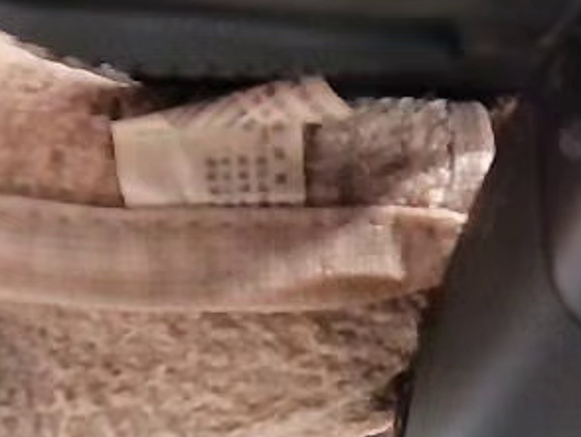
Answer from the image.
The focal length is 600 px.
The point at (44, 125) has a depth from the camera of 8 cm.
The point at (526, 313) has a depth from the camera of 6 cm.
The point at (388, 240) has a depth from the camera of 8 cm.
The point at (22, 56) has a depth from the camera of 8 cm.
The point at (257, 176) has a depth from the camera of 8 cm.
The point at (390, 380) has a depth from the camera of 9 cm.
